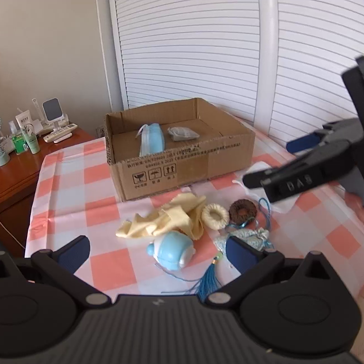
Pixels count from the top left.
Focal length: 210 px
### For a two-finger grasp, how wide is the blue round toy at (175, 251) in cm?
4.6 cm

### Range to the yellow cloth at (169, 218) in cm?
27.4 cm

